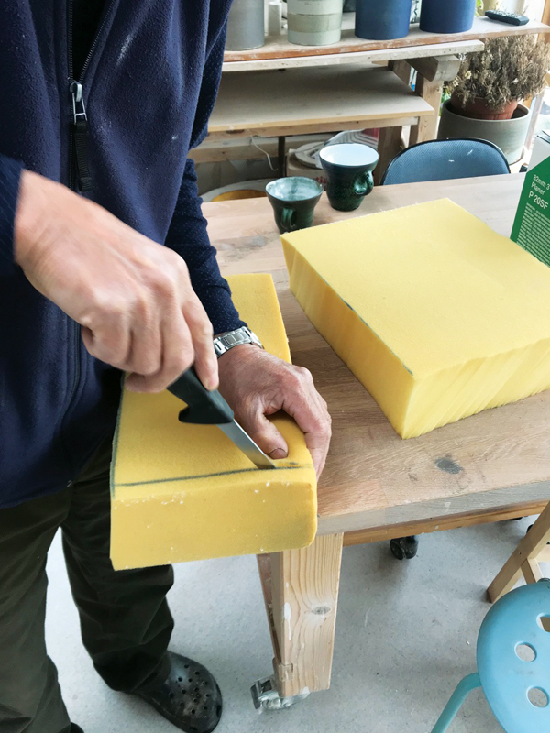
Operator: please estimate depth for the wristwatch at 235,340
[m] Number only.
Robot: 0.872
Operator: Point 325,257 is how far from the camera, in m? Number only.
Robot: 1.005
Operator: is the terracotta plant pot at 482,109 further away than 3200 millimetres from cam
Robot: No
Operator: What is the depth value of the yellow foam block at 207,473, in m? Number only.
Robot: 0.777
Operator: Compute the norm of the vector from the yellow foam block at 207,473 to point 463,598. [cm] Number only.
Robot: 80.3
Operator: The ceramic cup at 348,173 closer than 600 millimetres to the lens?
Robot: No
